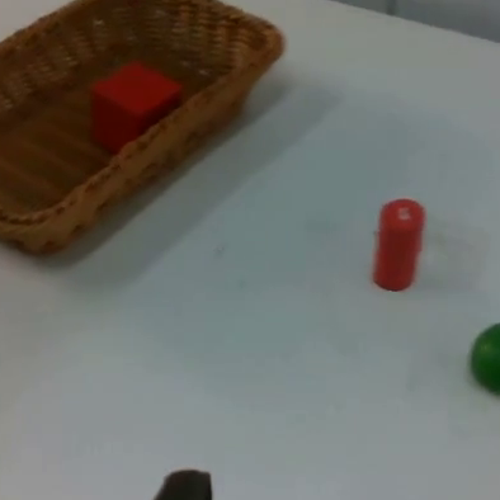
Query: If the wrist turned the camera toward the red block at (133, 98), would it be turning left or right?
Result: left
Query: Which word wrongly describes where the red block at (133, 98) is relative to the cylinder at (395, 256), right or left?
Result: right
Query: Hit the cylinder at (395, 256) from its left side, as seen in the image: would it move toward the picture's middle?
Result: no
